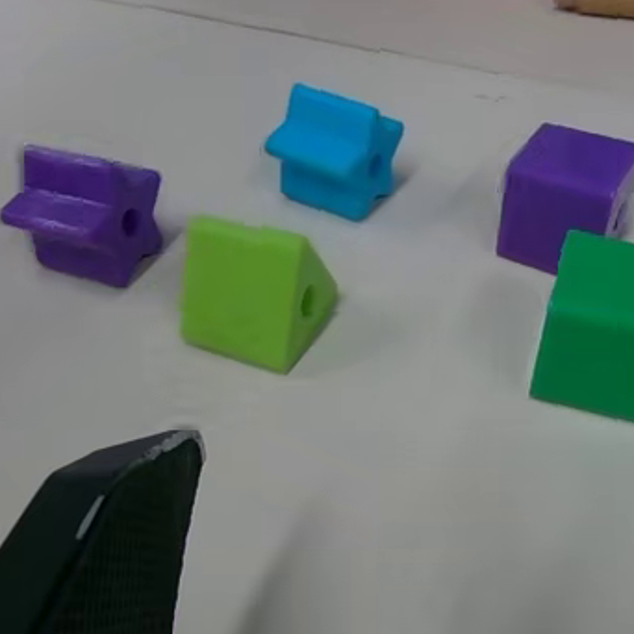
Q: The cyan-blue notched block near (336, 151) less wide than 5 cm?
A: yes
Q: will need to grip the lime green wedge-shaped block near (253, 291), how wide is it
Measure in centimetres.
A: 3.9
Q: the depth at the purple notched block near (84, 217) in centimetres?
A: 18.9
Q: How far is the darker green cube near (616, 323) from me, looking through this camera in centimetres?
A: 14.9
